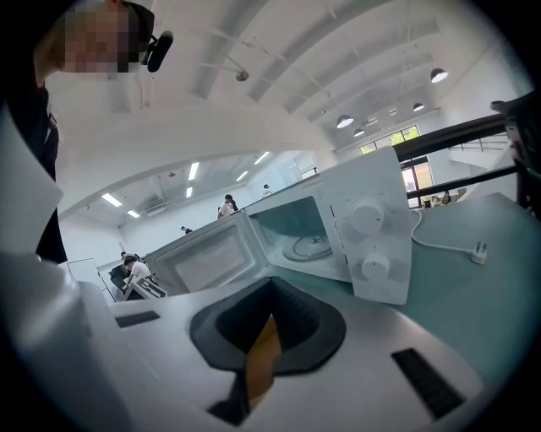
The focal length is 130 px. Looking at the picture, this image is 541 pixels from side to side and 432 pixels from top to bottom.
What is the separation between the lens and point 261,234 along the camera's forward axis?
471 mm

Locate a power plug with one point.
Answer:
(478,251)

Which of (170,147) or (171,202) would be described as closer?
(170,147)

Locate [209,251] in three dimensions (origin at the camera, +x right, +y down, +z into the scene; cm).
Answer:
(-20.2, 11.7, 37.5)

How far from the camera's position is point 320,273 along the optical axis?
29.5 centimetres

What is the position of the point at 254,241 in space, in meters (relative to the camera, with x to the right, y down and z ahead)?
(-0.064, 0.100, 0.457)

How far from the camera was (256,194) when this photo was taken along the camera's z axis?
17.925 feet

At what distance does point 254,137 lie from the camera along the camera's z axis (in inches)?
106.73

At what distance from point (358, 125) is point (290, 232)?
19.971 ft

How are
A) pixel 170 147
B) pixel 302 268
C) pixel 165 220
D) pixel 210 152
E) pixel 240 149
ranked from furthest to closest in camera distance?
pixel 165 220 > pixel 240 149 > pixel 210 152 > pixel 170 147 > pixel 302 268

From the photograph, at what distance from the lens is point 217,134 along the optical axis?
2.146 metres

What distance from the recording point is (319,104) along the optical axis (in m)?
3.408

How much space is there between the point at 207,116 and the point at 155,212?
4.379 m

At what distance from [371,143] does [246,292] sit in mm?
6904

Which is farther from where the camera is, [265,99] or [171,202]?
[171,202]

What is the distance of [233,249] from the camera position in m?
0.419

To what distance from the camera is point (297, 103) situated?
326.9cm

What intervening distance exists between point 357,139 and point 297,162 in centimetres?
302.0
